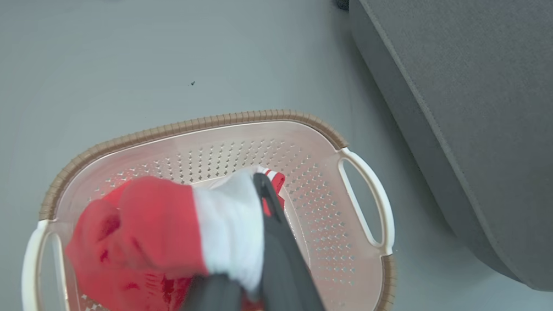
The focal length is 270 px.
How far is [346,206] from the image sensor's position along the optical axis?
0.985ft

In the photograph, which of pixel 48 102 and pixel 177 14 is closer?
pixel 48 102

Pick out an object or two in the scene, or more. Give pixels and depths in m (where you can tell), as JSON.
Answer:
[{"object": "clothing", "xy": [154, 232]}, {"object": "basket", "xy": [192, 125], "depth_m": 0.257}]

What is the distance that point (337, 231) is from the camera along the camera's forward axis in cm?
31.8

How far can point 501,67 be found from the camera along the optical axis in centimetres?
30.0

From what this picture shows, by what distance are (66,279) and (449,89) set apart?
454mm

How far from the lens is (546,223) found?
0.937ft

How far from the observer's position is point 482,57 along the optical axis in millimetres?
315

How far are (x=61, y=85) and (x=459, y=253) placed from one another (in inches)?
27.72

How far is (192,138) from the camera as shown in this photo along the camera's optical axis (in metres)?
0.273

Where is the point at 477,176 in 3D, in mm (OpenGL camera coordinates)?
(250, -26, -343)

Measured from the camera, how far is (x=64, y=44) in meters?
0.410

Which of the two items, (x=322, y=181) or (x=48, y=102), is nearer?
(x=322, y=181)

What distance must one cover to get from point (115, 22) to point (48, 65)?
13.4cm

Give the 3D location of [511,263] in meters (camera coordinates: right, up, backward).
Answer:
(0.288, -0.132, -0.330)

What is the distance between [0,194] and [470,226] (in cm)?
63.1

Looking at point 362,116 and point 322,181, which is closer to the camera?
point 322,181

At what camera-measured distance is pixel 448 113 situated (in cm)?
36.3
